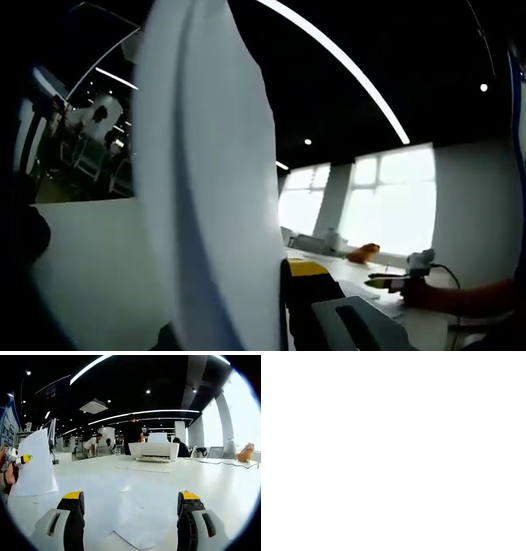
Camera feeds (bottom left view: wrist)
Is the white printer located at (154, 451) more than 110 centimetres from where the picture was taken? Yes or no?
no

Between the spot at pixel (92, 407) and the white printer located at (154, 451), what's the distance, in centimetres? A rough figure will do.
roughly 325 centimetres

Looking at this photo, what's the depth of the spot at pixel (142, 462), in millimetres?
Approximately 638 millimetres.

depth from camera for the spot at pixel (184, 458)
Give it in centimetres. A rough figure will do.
Somewhere near 76 centimetres.

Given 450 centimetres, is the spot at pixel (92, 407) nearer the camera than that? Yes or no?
yes

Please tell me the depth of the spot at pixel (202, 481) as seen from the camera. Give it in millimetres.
It's about 215 millimetres away.

